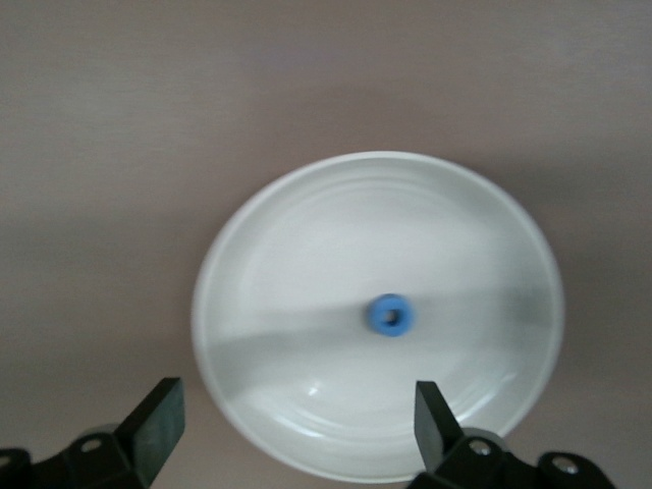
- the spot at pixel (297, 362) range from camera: 24.1cm
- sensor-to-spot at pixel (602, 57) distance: 20.0cm
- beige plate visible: yes
